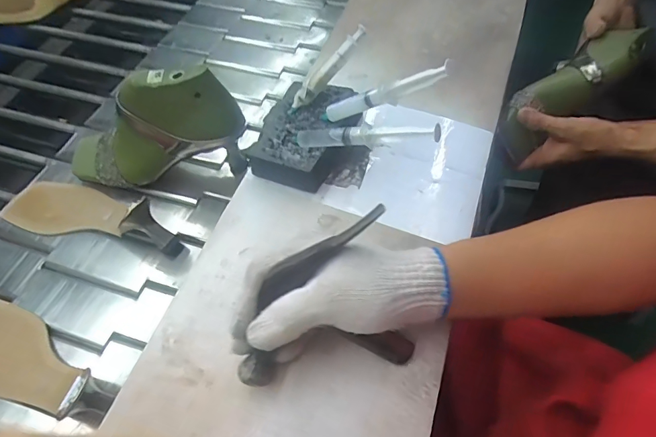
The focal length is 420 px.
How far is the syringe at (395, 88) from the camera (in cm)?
39.5
